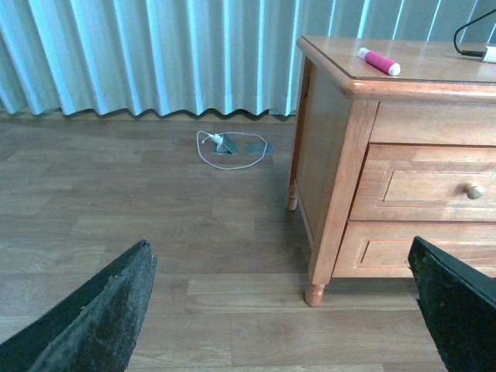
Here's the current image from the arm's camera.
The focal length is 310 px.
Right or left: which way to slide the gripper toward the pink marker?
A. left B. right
B
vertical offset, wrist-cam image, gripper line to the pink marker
0.2 inches up.
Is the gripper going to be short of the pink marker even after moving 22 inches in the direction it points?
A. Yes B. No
B
